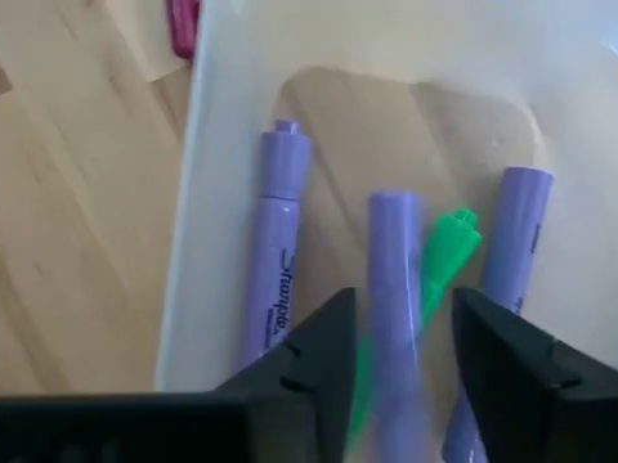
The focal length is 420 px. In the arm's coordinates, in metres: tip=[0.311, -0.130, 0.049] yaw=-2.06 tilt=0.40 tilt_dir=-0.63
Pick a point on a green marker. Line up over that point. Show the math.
Green marker: at (455, 239)
Going straight down, the gripper lands at: (388, 283)
Error right in the picture: about 0.021 m
Error up in the picture: about 0.017 m
Picture right, in the arm's axes = (cos(yaw), sin(yaw)) = (cos(-2.06), sin(-2.06)) = (-0.470, -0.883)
Picture up, in the arm's axes = (-sin(yaw), cos(yaw)) = (0.883, -0.470)
Move = error right * picture right + error up * picture up = 0.021 * (-0.470, -0.883) + 0.017 * (0.883, -0.470) = (0.005, -0.027) m
Goal = tip + move = (0.311, -0.130) + (0.005, -0.027) = (0.316, -0.157) m
Length of the move = sqrt(0.005^2 + (-0.027)^2) = 0.027 m
Already lined up (within 0.02 m)? 0.027 >= 0.02, so no
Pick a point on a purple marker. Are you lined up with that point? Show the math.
Purple marker: at (286, 145)
Going straight down, the gripper lands at: (388, 283)
Error right in the picture: about -0.038 m
Error up in the picture: about 0.050 m
Picture right, in the arm's axes = (cos(yaw), sin(yaw)) = (cos(-2.06), sin(-2.06)) = (-0.470, -0.883)
Picture up, in the arm's axes = (-sin(yaw), cos(yaw)) = (0.883, -0.470)
Move = error right * picture right + error up * picture up = -0.038 * (-0.470, -0.883) + 0.050 * (0.883, -0.470) = (0.062, 0.010) m
Goal = tip + move = (0.311, -0.130) + (0.062, 0.010) = (0.373, -0.120) m
Length of the move = sqrt(0.062^2 + 0.010^2) = 0.063 m
Lined up (within 0.02 m)? 0.063 >= 0.02, so no
